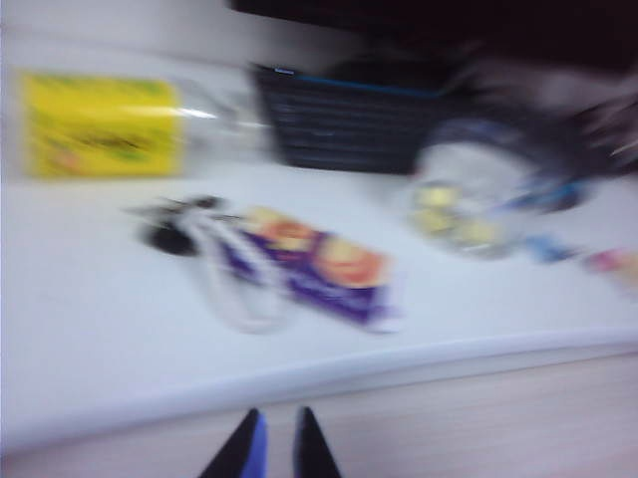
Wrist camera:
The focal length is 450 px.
Sideways move to line up with the yellow label @ (92, 124), please. A rough figure will do.

130 millimeters left, roughly.

How far does the arm still need to advance before the fingertips are even with the yellow label @ (92, 124)? A rough figure will do.

About 198 millimeters.

